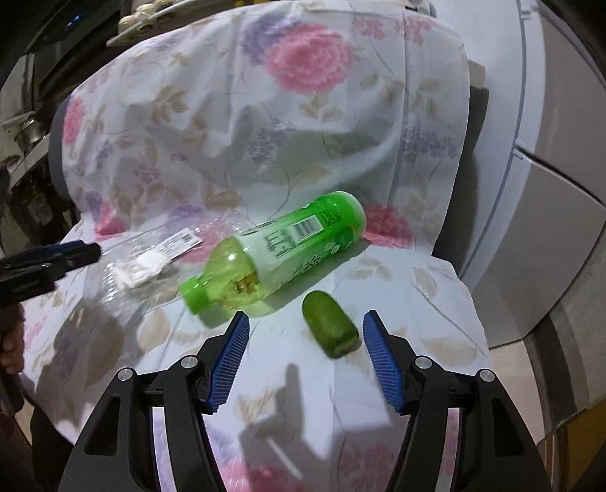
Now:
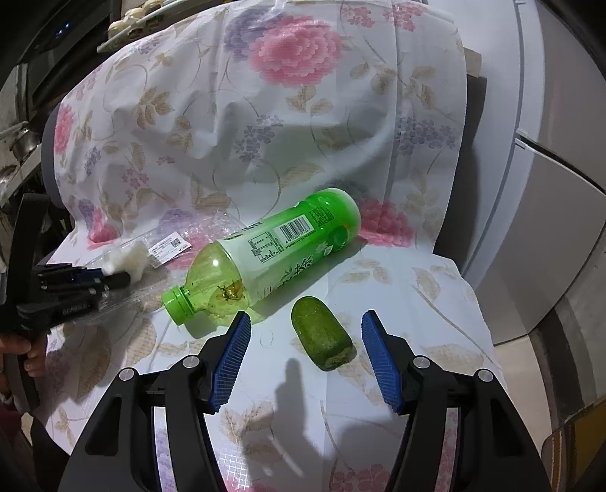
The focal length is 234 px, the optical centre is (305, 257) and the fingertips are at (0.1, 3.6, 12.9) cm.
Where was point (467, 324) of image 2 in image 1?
[462, 321]
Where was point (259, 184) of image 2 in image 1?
[269, 184]
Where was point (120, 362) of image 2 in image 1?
[132, 351]
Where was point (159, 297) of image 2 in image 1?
[173, 288]
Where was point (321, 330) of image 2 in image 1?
[330, 320]
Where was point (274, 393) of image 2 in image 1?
[285, 379]
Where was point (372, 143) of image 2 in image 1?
[378, 150]
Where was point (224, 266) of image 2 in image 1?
[237, 260]
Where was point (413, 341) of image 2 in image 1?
[413, 336]
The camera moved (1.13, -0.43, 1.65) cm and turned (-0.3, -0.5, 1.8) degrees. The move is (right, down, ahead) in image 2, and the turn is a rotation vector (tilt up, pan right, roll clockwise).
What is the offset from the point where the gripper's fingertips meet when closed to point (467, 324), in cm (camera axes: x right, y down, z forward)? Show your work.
In image 1: (462, 321)
Lens distortion: too large to triangulate
Depth by eye ~ 16.7 cm
Right of the camera ~ 14.6 cm
Down from the camera ~ 6.1 cm
Offset = (right, down, depth) - fingertips = (14.6, 6.1, 16.7) - (0.1, 3.6, 12.9) = (14.5, 2.5, 3.8) cm
Is that point where the fingertips would close? no
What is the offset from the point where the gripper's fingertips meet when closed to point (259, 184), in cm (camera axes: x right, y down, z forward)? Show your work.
In image 1: (269, 184)
Lens distortion: too large to triangulate
Depth by eye ~ 29.5 cm
Right of the camera ~ -6.1 cm
Down from the camera ~ -9.7 cm
Offset = (right, down, depth) - fingertips = (-6.1, -9.7, 29.5) - (0.1, 3.6, 12.9) = (-6.2, -13.3, 16.6) cm
Is that point where the fingertips would close? no
